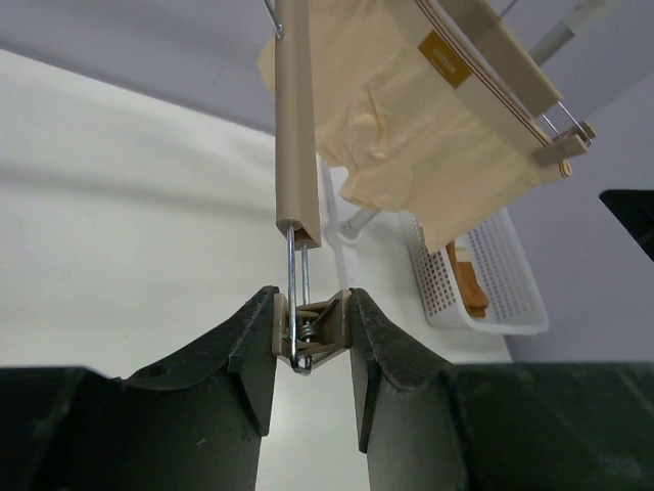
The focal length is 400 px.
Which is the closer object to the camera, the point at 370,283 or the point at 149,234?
the point at 149,234

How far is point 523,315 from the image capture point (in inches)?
30.95

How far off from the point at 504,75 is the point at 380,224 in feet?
1.388

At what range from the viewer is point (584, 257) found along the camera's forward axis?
2.514ft

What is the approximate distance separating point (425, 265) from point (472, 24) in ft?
1.400

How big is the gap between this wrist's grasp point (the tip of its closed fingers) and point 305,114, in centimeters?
7.4

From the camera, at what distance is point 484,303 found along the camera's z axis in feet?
2.620

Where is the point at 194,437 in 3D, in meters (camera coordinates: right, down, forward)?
(-0.019, 0.026, 0.055)

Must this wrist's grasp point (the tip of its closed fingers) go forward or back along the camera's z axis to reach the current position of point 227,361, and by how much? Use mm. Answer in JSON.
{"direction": "back", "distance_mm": 68}

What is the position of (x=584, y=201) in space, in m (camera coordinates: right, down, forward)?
(0.499, -0.098, 0.777)

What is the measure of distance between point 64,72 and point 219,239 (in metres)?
0.301

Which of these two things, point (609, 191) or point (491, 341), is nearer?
point (609, 191)

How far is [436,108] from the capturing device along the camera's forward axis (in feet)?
1.387

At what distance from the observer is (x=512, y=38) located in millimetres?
348

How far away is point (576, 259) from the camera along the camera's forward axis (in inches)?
30.56

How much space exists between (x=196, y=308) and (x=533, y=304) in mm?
630

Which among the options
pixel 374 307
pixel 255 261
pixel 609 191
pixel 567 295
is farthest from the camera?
pixel 567 295

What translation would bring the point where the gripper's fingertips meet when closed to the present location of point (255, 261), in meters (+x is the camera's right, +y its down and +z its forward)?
(-0.099, -0.002, 0.417)

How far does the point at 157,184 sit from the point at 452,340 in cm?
55.9

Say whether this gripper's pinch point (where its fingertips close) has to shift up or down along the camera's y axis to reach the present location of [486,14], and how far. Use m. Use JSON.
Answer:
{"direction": "up", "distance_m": 0.226}

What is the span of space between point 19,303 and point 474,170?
1.604ft

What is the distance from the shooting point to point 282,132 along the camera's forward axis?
0.155m

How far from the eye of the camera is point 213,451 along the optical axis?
62 mm

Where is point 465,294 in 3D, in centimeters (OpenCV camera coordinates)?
(26.2, 8.3, 77.2)

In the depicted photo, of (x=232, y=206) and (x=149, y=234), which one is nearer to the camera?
(x=149, y=234)

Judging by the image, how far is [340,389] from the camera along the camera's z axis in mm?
552

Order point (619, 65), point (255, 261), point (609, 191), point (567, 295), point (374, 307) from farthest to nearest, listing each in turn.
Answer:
point (567, 295) → point (619, 65) → point (255, 261) → point (609, 191) → point (374, 307)
